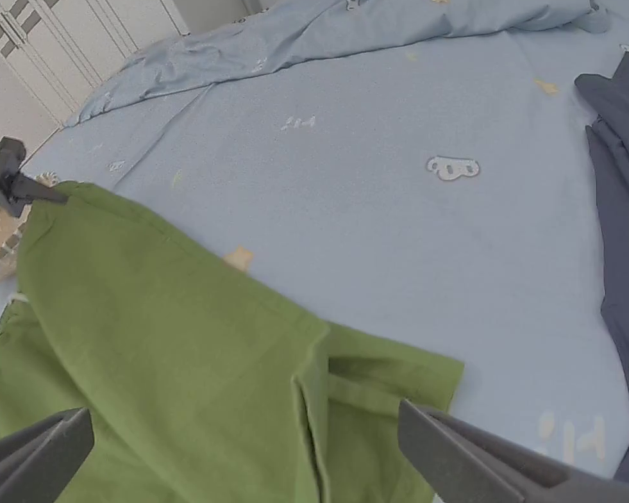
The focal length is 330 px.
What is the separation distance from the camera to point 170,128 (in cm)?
59.8

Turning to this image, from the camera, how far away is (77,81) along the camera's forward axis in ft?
4.861

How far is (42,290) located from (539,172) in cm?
49.5

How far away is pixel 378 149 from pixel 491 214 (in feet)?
0.486

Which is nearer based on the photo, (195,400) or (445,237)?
(195,400)

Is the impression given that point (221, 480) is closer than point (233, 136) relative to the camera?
Yes

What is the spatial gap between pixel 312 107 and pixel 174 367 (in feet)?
1.340

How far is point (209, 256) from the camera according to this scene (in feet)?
0.981

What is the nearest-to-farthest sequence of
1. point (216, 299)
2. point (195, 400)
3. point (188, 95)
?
point (195, 400) < point (216, 299) < point (188, 95)

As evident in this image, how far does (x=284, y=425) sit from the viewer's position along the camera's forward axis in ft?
0.631

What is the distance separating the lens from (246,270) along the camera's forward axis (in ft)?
1.033

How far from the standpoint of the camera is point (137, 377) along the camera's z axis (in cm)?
21.4

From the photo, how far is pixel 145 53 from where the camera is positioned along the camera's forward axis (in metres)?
1.031

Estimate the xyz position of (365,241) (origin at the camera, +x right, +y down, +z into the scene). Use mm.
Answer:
(45, -9, 301)

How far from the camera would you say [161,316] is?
0.254 m

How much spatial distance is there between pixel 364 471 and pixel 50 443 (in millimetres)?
178

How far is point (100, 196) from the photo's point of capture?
35.2cm

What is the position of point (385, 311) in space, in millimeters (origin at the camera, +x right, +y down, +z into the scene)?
(54, 45, 254)

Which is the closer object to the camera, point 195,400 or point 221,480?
point 221,480

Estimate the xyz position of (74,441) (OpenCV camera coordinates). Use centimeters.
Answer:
(-5.9, 5.0, 6.3)

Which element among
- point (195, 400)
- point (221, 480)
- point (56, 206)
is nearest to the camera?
point (221, 480)

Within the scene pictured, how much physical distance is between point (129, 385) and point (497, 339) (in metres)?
0.264

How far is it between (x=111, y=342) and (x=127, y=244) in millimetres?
116
